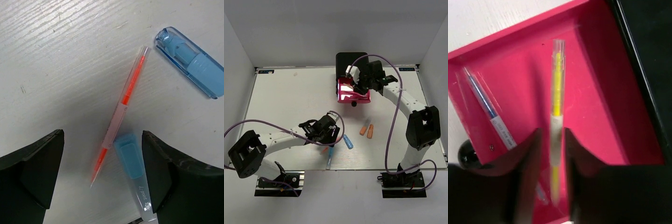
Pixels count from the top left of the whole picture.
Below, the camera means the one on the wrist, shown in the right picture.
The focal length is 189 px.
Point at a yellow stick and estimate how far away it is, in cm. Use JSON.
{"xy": [556, 104], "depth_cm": 14.6}
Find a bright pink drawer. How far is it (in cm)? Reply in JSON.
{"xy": [599, 113], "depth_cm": 18.6}
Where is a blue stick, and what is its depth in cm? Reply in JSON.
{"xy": [483, 101], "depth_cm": 17.4}
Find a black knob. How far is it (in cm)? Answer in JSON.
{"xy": [468, 154], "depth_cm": 16.2}
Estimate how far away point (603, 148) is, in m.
0.191
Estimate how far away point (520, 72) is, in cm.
17.8
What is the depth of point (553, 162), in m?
0.154
